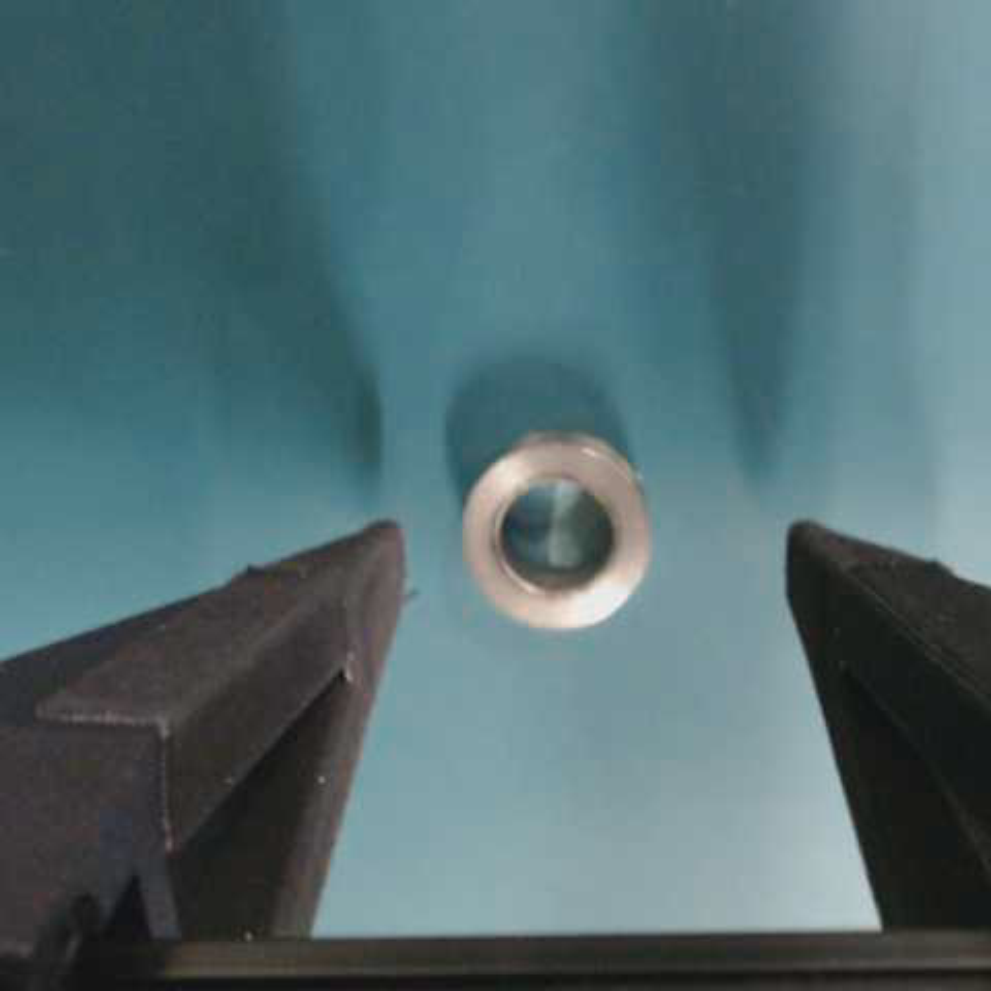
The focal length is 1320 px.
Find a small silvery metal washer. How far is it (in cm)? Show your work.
Location: (581, 597)
Edges: (556, 432), (556, 628)
Size in pixels = 628 - 432 = 196 px
True size ≈ 2.4 cm
Depth = focal length · true size / size in pixels = 1320 · 2.4 / 196 = 16.2 cm
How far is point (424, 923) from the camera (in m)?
0.174
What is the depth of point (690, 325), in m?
0.160
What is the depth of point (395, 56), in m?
0.154
